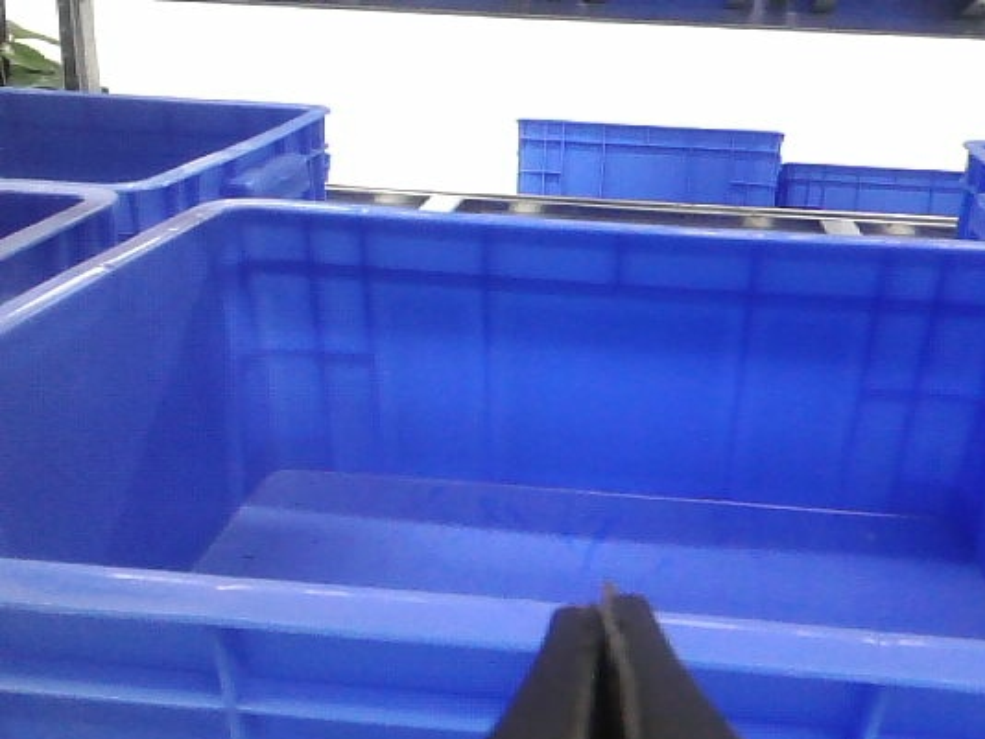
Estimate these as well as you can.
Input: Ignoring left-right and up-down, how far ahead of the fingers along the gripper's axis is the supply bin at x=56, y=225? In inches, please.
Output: 13.0 inches.
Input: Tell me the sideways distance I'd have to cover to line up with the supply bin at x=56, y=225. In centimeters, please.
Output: Left 25.1 centimeters.
